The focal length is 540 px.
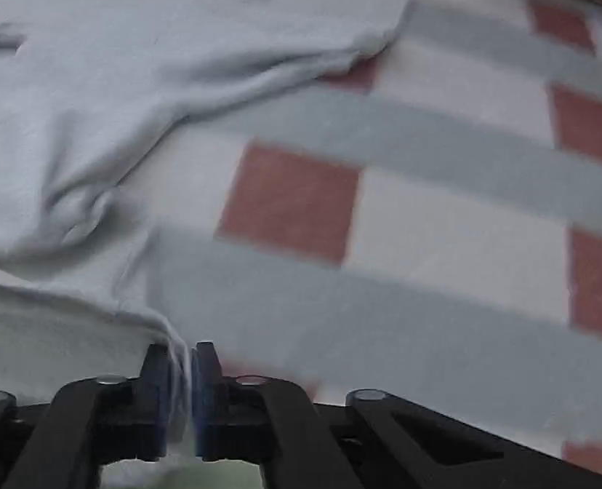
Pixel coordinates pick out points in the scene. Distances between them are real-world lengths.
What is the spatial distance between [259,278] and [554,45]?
13.04 inches

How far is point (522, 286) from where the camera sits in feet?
0.970

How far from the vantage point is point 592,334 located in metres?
0.285

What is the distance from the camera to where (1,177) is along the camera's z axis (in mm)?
279

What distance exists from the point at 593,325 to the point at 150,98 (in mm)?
303

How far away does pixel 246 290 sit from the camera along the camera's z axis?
277mm

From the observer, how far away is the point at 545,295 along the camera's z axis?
0.294 metres

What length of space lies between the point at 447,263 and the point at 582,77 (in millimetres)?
235

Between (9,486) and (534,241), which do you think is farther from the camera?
(534,241)

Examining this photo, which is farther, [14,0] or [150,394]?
[14,0]

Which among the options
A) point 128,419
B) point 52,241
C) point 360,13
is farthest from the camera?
point 360,13

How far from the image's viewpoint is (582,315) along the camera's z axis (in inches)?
11.42

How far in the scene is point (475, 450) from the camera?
0.079 meters

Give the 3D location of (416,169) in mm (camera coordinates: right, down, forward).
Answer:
(71, -44, 326)

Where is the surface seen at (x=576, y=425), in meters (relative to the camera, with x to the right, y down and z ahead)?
(0.154, 0.095, 0.259)

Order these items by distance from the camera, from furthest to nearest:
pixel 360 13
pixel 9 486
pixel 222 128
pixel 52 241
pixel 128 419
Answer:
pixel 360 13 > pixel 222 128 > pixel 52 241 > pixel 128 419 > pixel 9 486

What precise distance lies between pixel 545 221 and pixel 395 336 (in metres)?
0.128

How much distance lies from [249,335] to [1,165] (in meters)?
0.175

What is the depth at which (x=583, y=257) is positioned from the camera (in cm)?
30.9

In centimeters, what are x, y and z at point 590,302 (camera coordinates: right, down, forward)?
(17.6, 3.4, 29.5)

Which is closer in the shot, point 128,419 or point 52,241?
point 128,419

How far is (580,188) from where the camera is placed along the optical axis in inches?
13.18
